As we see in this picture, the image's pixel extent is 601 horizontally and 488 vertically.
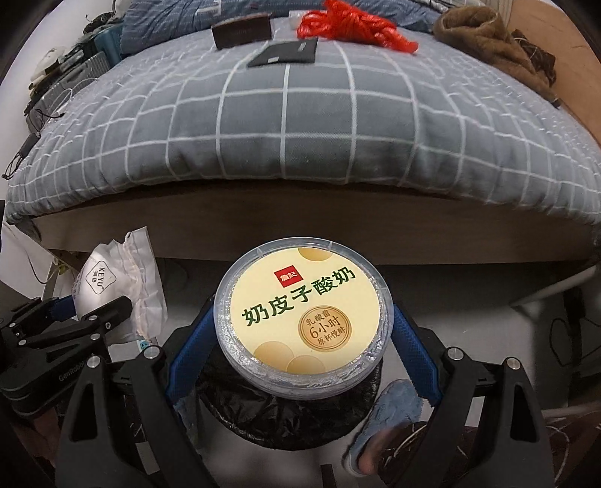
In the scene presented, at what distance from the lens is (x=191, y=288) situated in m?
0.604

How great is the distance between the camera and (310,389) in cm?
7.6

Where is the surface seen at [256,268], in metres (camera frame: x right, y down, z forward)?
(-0.024, 0.012, 0.111)

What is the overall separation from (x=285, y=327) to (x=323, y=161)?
0.118m

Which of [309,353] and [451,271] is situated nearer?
[309,353]

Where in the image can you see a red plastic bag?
(353,22)

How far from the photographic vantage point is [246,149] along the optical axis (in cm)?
15.6

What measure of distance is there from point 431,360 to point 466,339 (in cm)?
64.7

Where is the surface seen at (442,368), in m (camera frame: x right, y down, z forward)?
(0.049, 0.044, 0.063)

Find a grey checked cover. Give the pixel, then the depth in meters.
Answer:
(300, 112), 0.145 meters

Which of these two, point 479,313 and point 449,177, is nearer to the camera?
point 449,177

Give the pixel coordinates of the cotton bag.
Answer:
[112,282]

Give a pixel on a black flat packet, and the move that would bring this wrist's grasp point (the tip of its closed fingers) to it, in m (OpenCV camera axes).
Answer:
[285, 54], offset (-0.020, -0.213, 0.031)

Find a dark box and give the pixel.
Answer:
[240,32]

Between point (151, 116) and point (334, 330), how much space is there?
0.735 feet

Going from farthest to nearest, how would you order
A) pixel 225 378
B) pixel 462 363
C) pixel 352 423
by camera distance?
pixel 225 378
pixel 352 423
pixel 462 363

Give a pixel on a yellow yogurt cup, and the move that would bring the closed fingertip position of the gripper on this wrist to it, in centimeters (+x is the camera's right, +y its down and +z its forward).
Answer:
[304, 315], offset (-0.2, -0.6, -3.3)

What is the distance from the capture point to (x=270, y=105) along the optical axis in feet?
0.477

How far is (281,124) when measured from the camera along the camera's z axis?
0.487ft

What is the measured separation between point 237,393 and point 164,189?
1.108ft

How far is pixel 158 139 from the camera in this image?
15.1 centimetres

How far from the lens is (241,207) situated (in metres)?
0.239

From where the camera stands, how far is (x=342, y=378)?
0.079 m
